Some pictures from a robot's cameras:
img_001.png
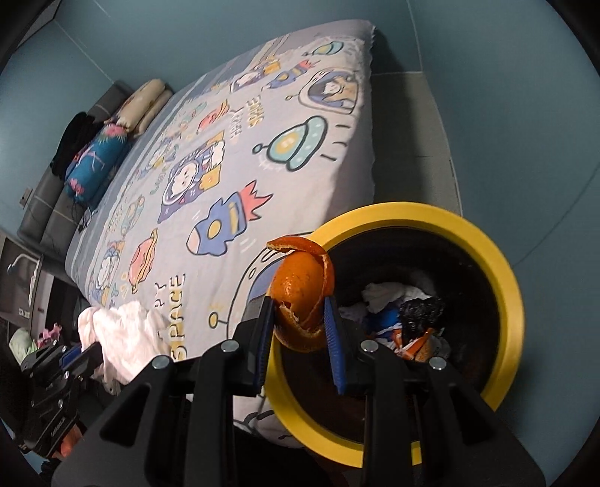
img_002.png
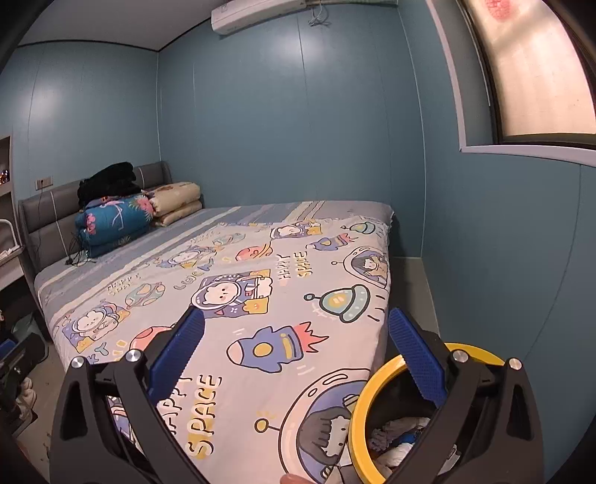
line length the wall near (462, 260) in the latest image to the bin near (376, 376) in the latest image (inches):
29.3
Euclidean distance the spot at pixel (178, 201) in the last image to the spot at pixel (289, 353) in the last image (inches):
73.9
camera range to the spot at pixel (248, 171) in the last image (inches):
77.3
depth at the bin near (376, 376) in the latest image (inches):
10.7
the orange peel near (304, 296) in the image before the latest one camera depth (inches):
4.7
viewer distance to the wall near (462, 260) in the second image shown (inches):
29.5
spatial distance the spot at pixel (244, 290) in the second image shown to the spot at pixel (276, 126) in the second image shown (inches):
60.1
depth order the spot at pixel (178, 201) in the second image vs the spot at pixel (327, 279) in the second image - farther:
spot at pixel (178, 201) in the second image
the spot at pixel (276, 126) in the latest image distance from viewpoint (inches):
68.1
